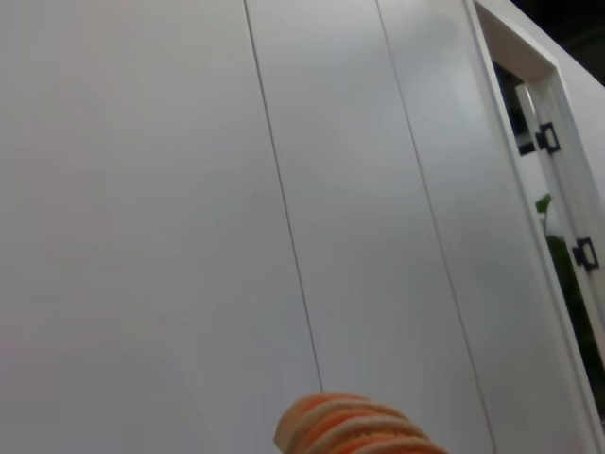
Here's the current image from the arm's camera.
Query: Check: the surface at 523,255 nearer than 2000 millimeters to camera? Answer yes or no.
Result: yes
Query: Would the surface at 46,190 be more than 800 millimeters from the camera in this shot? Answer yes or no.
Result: no
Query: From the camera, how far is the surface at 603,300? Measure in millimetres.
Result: 1199
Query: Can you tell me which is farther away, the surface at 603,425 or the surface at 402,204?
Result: surface at 603,425
